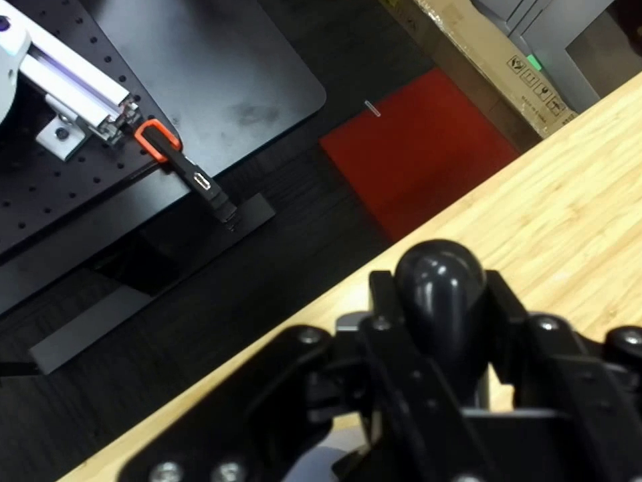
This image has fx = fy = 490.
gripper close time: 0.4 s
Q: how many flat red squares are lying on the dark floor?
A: there's one red square on the floor.
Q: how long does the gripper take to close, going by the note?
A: 0.4 s
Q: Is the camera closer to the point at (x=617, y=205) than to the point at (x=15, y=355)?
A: Yep.
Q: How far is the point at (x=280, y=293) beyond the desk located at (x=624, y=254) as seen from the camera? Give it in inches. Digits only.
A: 38
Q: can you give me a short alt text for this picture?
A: a black robot gripper above a light wooden surface, with a dark table, a red square and a cardboard box in the background.
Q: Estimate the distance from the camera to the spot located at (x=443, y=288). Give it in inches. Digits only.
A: 6
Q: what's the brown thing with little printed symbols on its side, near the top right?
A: it's a cardboard box.
